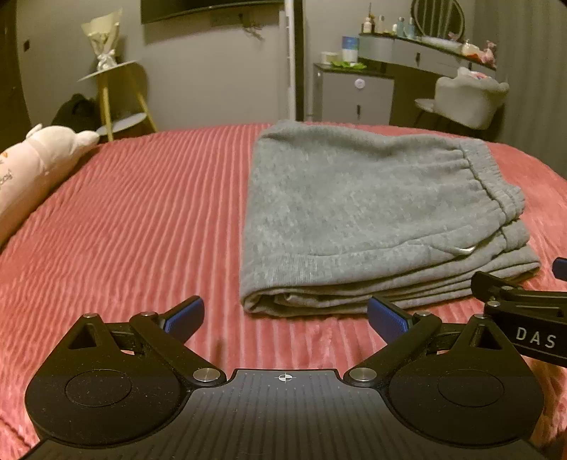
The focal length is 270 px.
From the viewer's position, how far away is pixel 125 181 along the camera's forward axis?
1.177ft

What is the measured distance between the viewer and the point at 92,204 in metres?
0.32

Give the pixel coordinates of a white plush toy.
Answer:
(32, 170)

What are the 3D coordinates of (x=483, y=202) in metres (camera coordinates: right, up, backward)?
(0.193, 0.034, -0.209)

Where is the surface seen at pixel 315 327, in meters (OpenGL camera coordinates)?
(0.021, -0.067, -0.192)

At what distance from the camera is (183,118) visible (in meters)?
1.61

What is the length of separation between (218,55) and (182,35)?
299 millimetres

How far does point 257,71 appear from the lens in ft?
4.79

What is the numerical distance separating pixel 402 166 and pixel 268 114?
5.255ft

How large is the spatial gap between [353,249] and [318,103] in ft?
4.36

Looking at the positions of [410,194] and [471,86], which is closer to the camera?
[410,194]

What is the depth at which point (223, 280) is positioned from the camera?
224 mm

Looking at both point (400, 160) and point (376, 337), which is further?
point (400, 160)

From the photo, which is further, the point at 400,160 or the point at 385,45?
the point at 385,45

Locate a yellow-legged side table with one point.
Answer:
[113, 96]

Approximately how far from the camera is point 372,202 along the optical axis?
0.21 meters

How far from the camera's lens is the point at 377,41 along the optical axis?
3.475ft

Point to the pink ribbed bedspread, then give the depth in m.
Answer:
[142,219], 0.287 m

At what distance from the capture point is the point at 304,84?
53.39 inches

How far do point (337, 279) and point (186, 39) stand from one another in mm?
1836
